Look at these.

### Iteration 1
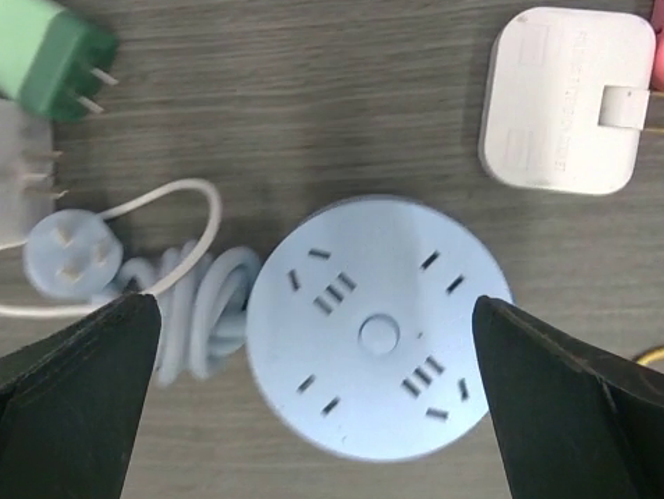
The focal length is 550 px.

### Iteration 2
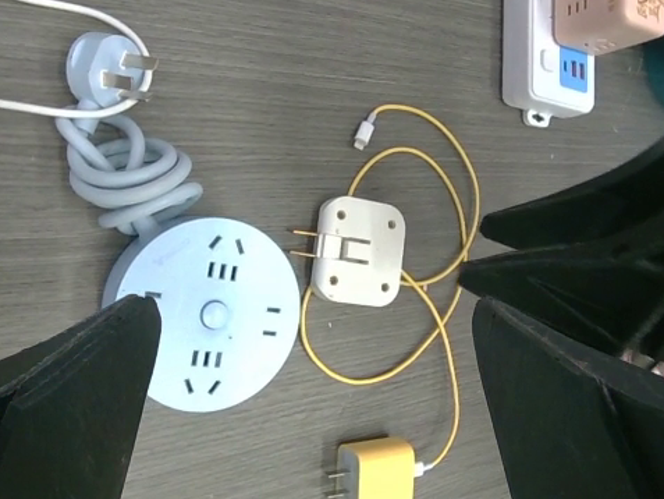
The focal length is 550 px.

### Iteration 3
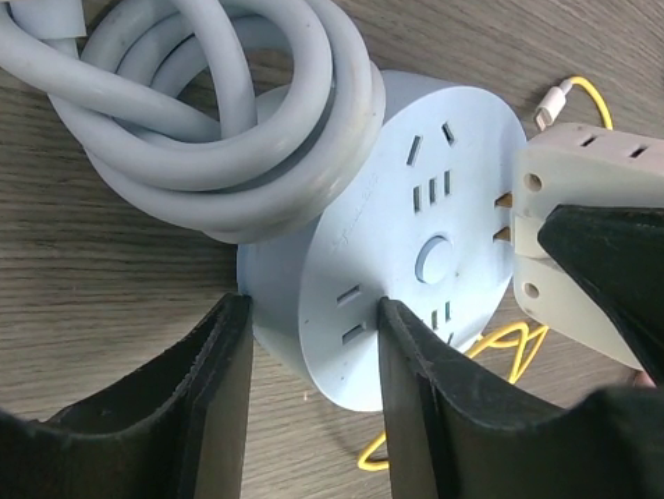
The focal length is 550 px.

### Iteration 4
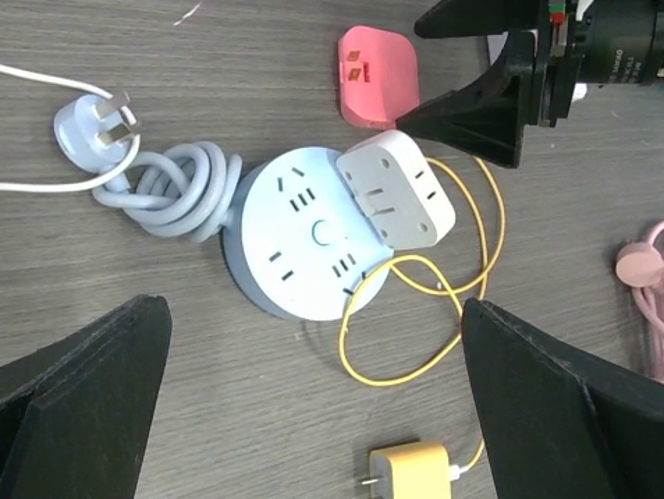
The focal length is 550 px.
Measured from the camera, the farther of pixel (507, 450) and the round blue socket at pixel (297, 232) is the round blue socket at pixel (297, 232).
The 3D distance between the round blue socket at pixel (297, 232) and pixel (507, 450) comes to 20.5 cm.
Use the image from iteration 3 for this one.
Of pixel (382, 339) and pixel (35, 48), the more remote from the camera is pixel (382, 339).
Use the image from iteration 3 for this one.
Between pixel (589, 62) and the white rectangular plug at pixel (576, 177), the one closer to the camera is the white rectangular plug at pixel (576, 177).
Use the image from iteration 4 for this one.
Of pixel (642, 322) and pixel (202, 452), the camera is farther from pixel (642, 322).
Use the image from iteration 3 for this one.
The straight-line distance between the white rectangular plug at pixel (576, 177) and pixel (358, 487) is 15.7 cm.
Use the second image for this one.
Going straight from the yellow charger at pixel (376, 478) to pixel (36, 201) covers 24.7 cm.
